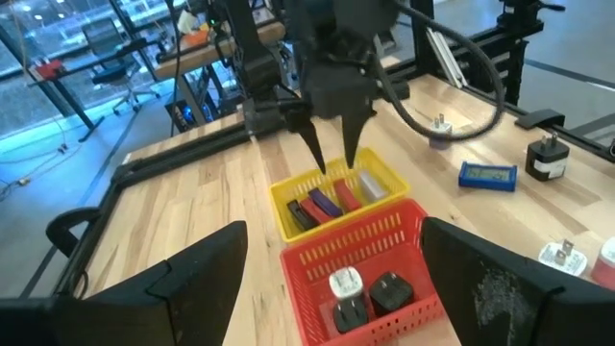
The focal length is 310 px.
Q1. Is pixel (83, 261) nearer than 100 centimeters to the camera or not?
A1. yes

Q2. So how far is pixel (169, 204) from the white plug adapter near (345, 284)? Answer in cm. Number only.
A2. 40.7

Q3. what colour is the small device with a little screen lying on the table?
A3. it's blue.

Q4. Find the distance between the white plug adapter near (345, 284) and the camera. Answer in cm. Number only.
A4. 29.5

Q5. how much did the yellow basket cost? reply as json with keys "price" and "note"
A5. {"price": null, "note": "can't tell the price from a photo"}

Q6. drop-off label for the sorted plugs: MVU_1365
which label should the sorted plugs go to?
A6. they should go to MVU_1365.

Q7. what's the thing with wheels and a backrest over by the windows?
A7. an office chair

